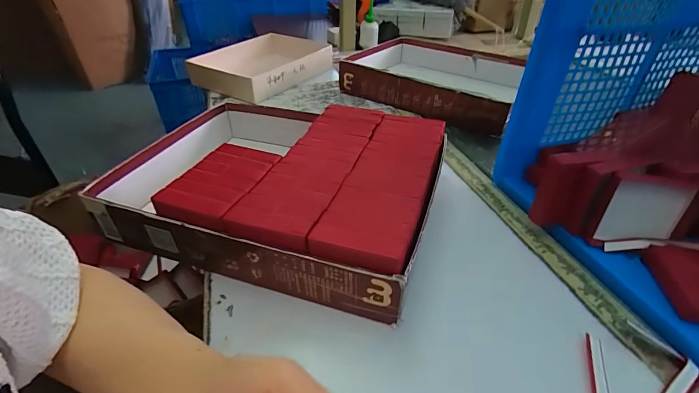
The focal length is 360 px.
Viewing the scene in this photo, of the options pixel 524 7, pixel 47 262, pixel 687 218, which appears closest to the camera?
pixel 47 262

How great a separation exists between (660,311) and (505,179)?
0.833 ft

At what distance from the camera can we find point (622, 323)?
0.368 metres

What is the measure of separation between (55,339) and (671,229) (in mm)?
575

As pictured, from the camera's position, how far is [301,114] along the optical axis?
62.6 centimetres

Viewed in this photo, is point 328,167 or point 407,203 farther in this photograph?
point 328,167

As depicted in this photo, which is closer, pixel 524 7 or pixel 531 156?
pixel 531 156

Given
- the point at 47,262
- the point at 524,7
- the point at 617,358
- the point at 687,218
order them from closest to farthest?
the point at 47,262
the point at 617,358
the point at 687,218
the point at 524,7

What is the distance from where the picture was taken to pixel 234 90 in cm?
85.4

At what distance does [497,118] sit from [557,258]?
309 millimetres

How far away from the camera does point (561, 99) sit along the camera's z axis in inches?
19.00

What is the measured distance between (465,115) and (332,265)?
48.6 centimetres

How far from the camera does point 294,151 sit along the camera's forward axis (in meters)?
0.470

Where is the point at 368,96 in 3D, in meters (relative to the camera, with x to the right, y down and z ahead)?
(0.045, -0.230, 0.836)

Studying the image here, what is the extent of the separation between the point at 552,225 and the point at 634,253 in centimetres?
8.7

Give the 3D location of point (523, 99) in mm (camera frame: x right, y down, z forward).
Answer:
(246, -137, 513)

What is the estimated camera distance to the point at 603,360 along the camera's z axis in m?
0.334

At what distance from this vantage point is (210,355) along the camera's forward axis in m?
0.219

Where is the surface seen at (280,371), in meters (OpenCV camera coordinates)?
(-0.033, 0.084, 0.174)

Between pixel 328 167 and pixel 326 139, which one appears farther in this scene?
pixel 326 139

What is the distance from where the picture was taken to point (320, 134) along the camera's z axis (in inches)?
19.76

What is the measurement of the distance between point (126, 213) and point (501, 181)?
518 mm

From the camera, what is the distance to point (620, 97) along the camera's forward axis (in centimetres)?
51.0
